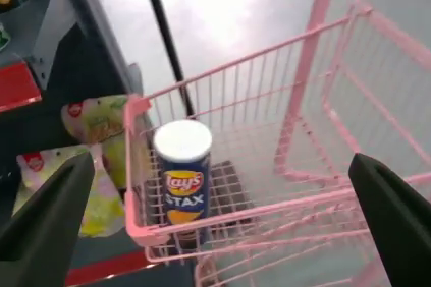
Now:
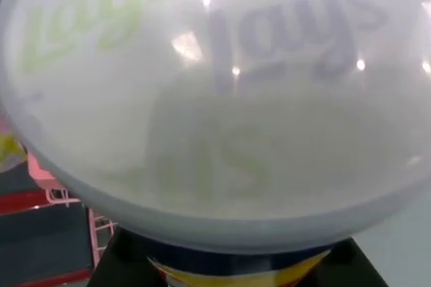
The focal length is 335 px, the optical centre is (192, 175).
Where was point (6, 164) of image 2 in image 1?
[113, 227]
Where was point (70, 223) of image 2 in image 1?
[177, 284]
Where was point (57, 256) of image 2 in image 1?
out of view
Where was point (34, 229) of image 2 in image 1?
out of view
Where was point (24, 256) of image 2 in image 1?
out of view
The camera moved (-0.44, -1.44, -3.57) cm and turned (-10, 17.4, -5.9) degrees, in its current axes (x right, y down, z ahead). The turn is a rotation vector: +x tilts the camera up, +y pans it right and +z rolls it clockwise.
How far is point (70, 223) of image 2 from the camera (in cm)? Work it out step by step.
Match in image 1: (177, 284)
Lens distortion: small
Corrected for the turn = (177, 284) rotated by (10, -17.4, 5.9) degrees = (64, 219)
Shift in x = 64 - 70 = -6 px, too small to triangulate
Estimated depth: about 101.8 cm
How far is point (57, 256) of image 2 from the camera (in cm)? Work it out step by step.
Match in image 1: out of view, so can't triangulate
Estimated depth: about 97.3 cm
